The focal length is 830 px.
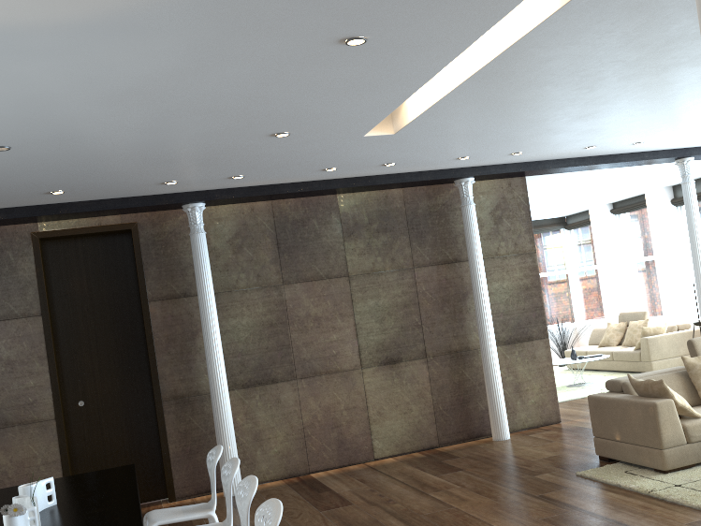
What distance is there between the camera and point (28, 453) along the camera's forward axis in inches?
313

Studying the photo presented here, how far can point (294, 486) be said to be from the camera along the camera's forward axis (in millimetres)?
8151

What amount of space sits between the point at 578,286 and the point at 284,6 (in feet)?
48.8

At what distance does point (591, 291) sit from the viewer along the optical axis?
17.1 m

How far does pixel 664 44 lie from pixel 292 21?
8.35 ft

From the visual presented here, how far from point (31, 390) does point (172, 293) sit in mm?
1599

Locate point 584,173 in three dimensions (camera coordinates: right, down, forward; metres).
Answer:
(3.10, -1.18, 10.88)

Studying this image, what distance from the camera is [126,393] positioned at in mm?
8465

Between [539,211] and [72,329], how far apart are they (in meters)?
9.65

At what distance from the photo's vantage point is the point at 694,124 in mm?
8181

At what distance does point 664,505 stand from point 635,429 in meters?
1.13

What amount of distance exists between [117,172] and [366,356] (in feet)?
11.2

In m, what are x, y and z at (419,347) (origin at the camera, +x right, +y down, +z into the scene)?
(0.76, 0.93, 9.09)

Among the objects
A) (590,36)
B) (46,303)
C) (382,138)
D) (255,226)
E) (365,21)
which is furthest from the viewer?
(255,226)

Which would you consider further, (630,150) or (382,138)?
(630,150)

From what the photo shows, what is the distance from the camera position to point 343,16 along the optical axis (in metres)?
3.93

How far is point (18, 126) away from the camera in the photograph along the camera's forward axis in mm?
5092

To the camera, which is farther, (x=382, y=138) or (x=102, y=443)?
(x=102, y=443)

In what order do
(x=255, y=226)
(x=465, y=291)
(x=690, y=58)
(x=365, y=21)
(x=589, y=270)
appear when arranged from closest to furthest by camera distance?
(x=365, y=21) → (x=690, y=58) → (x=255, y=226) → (x=465, y=291) → (x=589, y=270)

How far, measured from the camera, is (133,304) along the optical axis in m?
8.57

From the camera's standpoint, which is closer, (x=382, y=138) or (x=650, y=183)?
(x=382, y=138)

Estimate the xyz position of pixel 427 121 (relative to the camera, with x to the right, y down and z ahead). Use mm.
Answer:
(595, -1093, 6424)

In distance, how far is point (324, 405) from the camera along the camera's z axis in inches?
344
